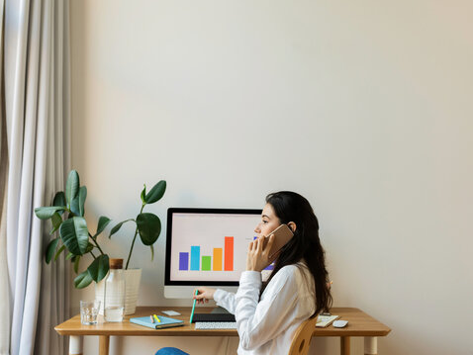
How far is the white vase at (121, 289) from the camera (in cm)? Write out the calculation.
Edges: (124, 269), (124, 315)
True span ≈ 21.6 cm
Apparent span = 315 - 269 = 46 px
Focal length ≈ 510 px
Depth = focal length * true span / apparent span = 510 * 21.6 / 46 = 239.5 cm
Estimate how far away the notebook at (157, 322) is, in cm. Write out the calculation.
Edges: (129, 322), (184, 322)
True span ≈ 23.1 cm
Apparent span = 184 - 129 = 55 px
Depth = focal length * true span / apparent span = 510 * 23.1 / 55 = 214.2 cm
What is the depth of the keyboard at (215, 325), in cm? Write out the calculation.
Edges: (194, 326), (236, 325)
True span ≈ 17.9 cm
Apparent span = sqrt((236 - 194)^2 + (326 - 325)^2) = 42 px
Depth = focal length * true span / apparent span = 510 * 17.9 / 42 = 217.4 cm
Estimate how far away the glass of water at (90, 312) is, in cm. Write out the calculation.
Edges: (89, 301), (89, 325)
True span ≈ 10.3 cm
Apparent span = 325 - 301 = 24 px
Depth = focal length * true span / apparent span = 510 * 10.3 / 24 = 218.9 cm
